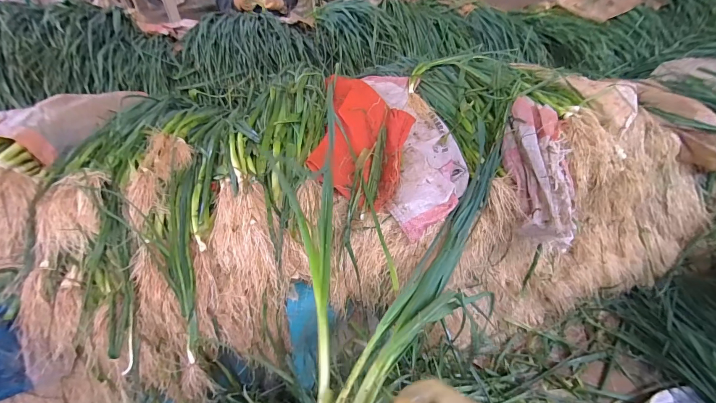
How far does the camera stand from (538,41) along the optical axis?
64.68 inches

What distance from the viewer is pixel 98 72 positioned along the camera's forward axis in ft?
4.192

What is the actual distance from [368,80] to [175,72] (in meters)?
0.955

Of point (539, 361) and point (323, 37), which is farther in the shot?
point (323, 37)

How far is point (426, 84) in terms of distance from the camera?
884 mm

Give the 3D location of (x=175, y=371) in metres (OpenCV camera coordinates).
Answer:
(-0.333, 0.310, 0.594)

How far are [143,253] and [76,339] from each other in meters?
0.166

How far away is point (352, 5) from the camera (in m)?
1.574

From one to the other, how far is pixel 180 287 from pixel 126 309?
94 millimetres

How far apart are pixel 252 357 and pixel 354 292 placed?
24.1 cm

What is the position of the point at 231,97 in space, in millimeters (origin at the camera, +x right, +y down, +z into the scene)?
(-544, -448, 1401)

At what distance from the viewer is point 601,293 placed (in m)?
0.947

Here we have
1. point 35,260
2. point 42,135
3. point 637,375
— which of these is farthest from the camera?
point 637,375

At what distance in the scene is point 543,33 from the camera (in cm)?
172.8

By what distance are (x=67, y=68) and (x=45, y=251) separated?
3.437 ft

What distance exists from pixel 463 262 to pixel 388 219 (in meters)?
0.207

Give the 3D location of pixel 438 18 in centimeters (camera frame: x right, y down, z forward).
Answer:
(39.9, -90.9, 161.9)

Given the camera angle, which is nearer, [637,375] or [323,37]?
[637,375]

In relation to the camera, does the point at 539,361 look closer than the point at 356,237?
No

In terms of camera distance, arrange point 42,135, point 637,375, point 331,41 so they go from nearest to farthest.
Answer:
1. point 42,135
2. point 637,375
3. point 331,41

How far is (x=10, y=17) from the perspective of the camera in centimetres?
123.0

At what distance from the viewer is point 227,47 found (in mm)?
1409

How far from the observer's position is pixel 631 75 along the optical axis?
1.612 metres
